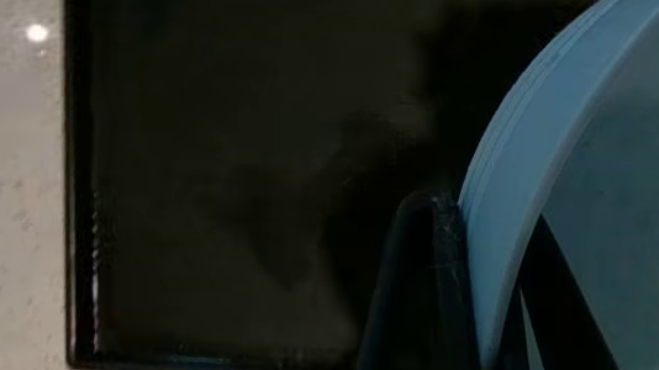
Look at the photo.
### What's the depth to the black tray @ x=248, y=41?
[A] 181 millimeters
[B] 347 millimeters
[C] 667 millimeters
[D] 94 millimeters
[B]

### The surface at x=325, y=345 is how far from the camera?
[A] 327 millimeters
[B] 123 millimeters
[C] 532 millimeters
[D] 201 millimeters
[A]

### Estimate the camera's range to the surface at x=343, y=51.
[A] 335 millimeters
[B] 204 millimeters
[A]

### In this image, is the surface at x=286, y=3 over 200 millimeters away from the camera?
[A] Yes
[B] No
[A]

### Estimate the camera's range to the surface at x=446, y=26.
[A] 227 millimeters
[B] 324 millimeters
[B]

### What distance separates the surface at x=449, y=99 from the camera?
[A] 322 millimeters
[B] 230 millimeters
[A]

